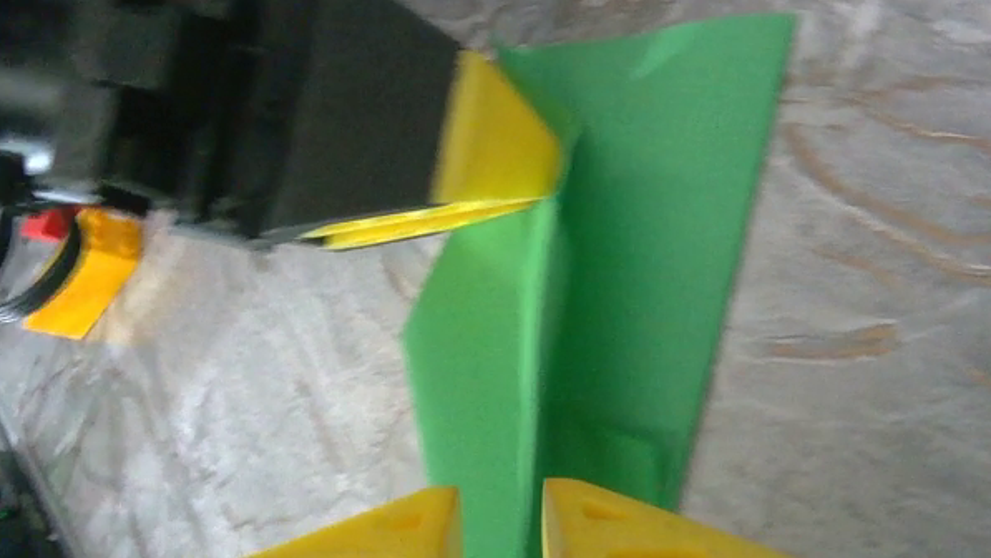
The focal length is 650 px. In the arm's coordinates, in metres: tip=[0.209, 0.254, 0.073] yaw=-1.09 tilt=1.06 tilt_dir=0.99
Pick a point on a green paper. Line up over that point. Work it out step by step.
Green paper: at (565, 327)
Going straight down, the gripper lands at: (690, 525)
Error right in the picture: about -0.026 m
Error up in the picture: about 0.048 m
Picture right, in the arm's axes = (cos(yaw), sin(yaw)) = (cos(-1.09), sin(-1.09)) = (0.462, -0.887)
Picture up, in the arm's axes = (-sin(yaw), cos(yaw)) = (0.887, 0.462)
Move = error right * picture right + error up * picture up = -0.026 * (0.462, -0.887) + 0.048 * (0.887, 0.462) = (0.031, 0.045) m
Goal = tip + move = (0.209, 0.254) + (0.031, 0.045) = (0.240, 0.299) m
Length of the move = sqrt(0.031^2 + 0.045^2) = 0.055 m
Lined up already (within 0.02 m)? 0.055 >= 0.02, so no
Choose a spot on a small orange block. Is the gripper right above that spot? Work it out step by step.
Small orange block: at (112, 256)
Going straight down, the gripper lands at: (690, 525)
Error right in the picture: about -0.318 m
Error up in the picture: about 0.155 m
Picture right, in the arm's axes = (cos(yaw), sin(yaw)) = (cos(-1.09), sin(-1.09)) = (0.462, -0.887)
Picture up, in the arm's axes = (-sin(yaw), cos(yaw)) = (0.887, 0.462)
Move = error right * picture right + error up * picture up = -0.318 * (0.462, -0.887) + 0.155 * (0.887, 0.462) = (-0.009, 0.354) m
Goal = tip + move = (0.209, 0.254) + (-0.009, 0.354) = (0.200, 0.608) m
Length of the move = sqrt((-0.009)^2 + 0.354^2) = 0.354 m
Lined up (within 0.02 m)? 0.354 >= 0.02, so no
